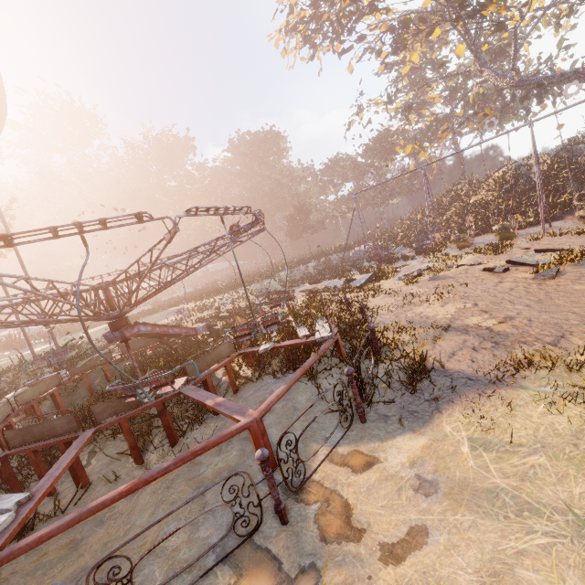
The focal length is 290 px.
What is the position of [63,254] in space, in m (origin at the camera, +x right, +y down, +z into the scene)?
(-45.16, -7.48, 57.69)

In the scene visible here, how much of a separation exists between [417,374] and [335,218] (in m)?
67.6

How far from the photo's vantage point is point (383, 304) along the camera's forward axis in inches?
409

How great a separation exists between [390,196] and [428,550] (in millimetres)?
60844

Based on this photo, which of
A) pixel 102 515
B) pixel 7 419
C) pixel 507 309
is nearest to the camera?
pixel 102 515

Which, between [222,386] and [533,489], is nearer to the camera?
[533,489]

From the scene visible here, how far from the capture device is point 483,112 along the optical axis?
109 ft

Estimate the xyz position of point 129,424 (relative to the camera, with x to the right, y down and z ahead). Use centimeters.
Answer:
(-319, 258, 572)

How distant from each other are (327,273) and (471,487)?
2257 cm

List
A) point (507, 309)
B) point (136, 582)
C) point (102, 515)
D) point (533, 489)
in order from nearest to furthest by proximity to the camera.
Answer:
1. point (533, 489)
2. point (136, 582)
3. point (102, 515)
4. point (507, 309)

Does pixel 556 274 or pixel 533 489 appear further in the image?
pixel 556 274

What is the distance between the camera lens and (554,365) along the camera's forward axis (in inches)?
186

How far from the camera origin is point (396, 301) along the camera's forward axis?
34.4ft

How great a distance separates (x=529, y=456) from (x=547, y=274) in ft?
27.8

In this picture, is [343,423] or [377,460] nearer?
[377,460]

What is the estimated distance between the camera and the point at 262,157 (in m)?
59.0

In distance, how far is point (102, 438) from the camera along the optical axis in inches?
291

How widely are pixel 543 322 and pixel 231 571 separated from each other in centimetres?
700

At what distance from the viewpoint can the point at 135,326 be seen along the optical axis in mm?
8828

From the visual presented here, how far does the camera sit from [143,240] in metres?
56.2

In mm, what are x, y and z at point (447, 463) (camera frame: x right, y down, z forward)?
(1901, 2103, 3590)

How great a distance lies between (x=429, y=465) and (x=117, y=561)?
416 cm

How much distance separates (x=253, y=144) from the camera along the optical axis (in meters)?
62.7
